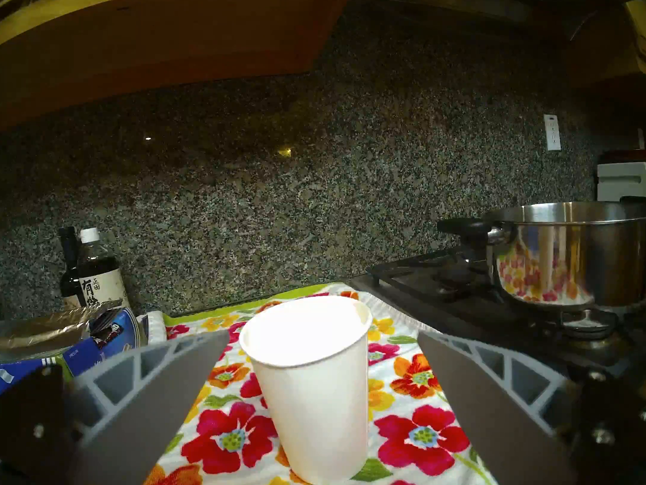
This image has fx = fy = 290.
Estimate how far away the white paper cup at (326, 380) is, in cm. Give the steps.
True span ~ 12.4 cm
Edges: (293, 300), (362, 466)
Span in the image = sqrt((362 - 293)**2 + (466 - 300)**2) = 180 px
Distance from the camera = focal length * true span / span in the image = 290 * 12.4 / 180 = 20.0 cm
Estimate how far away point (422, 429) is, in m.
0.211
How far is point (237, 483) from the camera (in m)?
0.184
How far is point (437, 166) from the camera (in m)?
0.695
